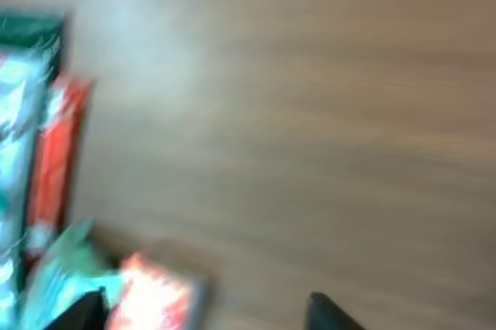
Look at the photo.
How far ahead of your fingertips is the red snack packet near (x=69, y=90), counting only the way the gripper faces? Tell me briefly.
25.1 cm more.
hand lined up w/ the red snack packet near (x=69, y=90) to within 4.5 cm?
no
